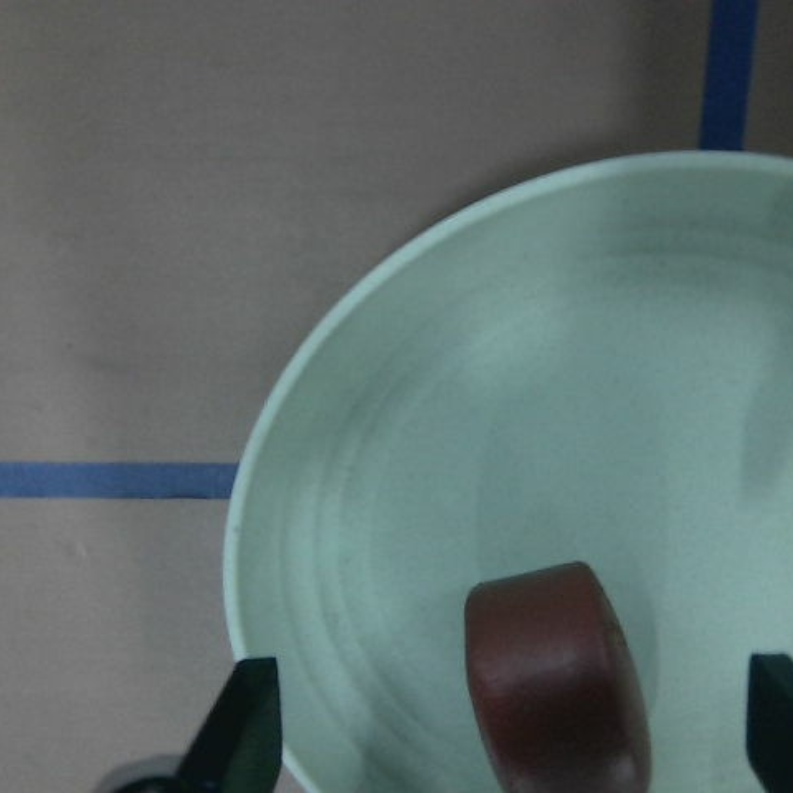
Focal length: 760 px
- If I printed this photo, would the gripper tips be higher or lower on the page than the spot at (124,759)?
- Higher
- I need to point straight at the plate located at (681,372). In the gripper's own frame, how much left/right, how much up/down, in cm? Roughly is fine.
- 4 cm right, 6 cm up
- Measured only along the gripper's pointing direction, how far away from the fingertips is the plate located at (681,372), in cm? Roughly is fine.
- About 3 cm
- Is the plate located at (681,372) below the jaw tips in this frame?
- No
